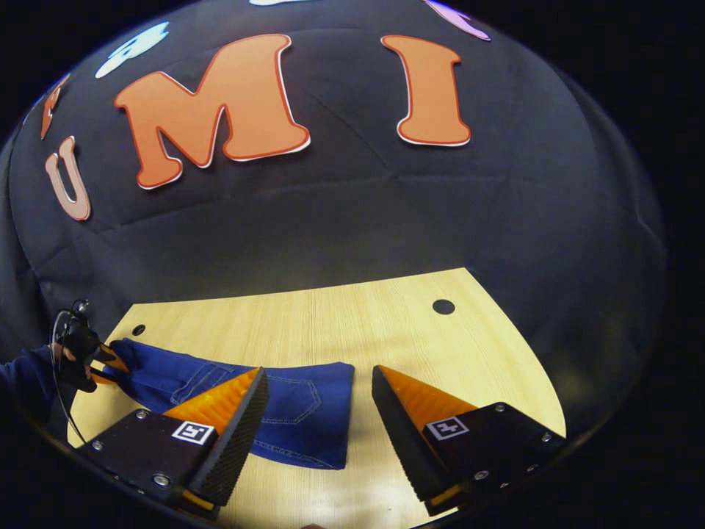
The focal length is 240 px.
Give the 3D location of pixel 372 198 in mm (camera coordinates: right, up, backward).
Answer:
(44, 150, -454)

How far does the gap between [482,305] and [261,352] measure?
533mm

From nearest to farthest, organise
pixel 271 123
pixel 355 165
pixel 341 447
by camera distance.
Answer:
pixel 341 447 → pixel 271 123 → pixel 355 165

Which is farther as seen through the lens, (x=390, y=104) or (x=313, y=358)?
(x=313, y=358)

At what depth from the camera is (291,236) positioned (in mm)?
496

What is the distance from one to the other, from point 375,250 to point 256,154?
1.164ft

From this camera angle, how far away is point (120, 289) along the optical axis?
50.8cm

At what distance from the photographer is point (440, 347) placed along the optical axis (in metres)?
0.425

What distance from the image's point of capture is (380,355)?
0.428 meters

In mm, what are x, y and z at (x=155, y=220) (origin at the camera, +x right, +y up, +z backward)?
(-448, 122, -393)

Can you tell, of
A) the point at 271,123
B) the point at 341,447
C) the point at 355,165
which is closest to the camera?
the point at 341,447

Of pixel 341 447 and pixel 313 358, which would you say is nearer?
pixel 341 447

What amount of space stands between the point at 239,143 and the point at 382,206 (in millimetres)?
308

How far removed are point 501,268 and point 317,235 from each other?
21.15 inches

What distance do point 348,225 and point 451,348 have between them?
0.360 m

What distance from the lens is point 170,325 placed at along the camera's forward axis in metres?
0.518

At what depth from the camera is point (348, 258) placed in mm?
565

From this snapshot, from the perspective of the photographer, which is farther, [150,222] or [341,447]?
[150,222]

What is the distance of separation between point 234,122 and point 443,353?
615mm

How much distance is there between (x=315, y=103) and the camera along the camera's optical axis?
30.2 cm

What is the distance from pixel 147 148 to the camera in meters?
0.271

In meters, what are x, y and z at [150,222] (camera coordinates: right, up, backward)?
(-0.464, 0.118, -0.392)

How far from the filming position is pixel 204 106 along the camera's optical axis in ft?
0.836
